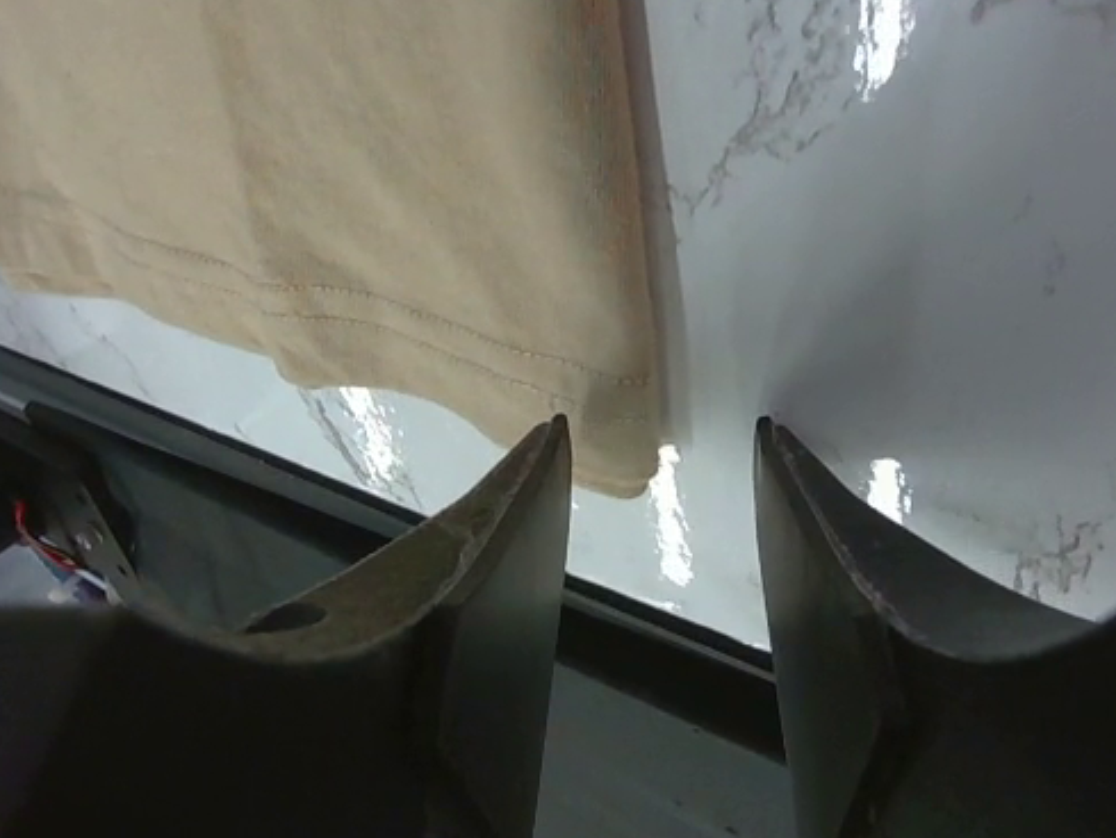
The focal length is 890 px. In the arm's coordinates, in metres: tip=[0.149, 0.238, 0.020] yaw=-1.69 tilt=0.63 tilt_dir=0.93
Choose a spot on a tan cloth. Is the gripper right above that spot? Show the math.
Tan cloth: at (290, 76)
Going straight down, the gripper lands at: (695, 406)
Error right in the picture ≈ -0.085 m
Error up in the picture ≈ 0.047 m
Picture right, in the arm's axes = (cos(yaw), sin(yaw)) = (cos(-1.69), sin(-1.69)) = (-0.119, -0.993)
Picture up, in the arm's axes = (-sin(yaw), cos(yaw)) = (0.993, -0.119)
Move = error right * picture right + error up * picture up = -0.085 * (-0.119, -0.993) + 0.047 * (0.993, -0.119) = (0.057, 0.079) m
New position = tip + move = (0.149, 0.238) + (0.057, 0.079) = (0.206, 0.317) m
Distance to move = sqrt(0.057^2 + 0.079^2) = 0.097 m
Lined up (within 0.02 m)? 0.097 >= 0.02, so no
